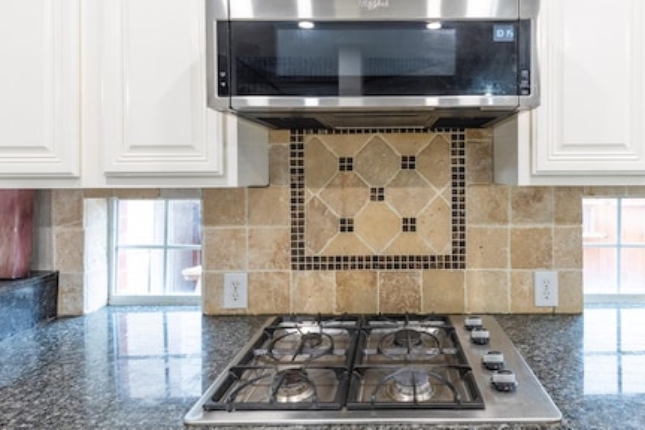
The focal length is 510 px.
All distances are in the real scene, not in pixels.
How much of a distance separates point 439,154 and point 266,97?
67 centimetres

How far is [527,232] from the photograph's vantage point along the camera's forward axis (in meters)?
1.56

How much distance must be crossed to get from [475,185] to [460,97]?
1.77 ft

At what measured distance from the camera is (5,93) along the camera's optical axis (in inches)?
55.3

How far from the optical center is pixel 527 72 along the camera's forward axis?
42.3 inches

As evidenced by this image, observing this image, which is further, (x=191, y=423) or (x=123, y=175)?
(x=123, y=175)

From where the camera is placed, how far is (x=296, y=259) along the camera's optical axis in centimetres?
165

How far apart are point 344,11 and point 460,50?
27cm

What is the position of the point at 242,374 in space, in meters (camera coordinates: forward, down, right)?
(1.16, 0.35, -0.17)

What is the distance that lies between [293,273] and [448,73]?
0.83 metres

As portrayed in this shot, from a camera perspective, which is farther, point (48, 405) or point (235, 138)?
point (235, 138)

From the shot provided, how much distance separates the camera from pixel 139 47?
53.6 inches

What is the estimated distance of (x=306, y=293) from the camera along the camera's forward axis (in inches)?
64.8

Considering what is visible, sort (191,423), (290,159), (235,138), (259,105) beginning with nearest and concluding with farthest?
1. (191,423)
2. (259,105)
3. (235,138)
4. (290,159)

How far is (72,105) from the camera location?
1.40 meters

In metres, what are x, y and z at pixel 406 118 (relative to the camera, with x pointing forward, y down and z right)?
(1.37, -0.26, 0.23)

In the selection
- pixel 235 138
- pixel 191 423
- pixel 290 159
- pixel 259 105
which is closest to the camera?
pixel 191 423

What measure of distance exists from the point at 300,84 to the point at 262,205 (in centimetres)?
60

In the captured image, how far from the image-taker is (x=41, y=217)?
1.77 m

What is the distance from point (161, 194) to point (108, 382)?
729 mm

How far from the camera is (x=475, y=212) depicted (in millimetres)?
1577

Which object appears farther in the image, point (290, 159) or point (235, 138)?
point (290, 159)

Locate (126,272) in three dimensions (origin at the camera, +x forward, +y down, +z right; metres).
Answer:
(1.88, 0.20, -0.68)
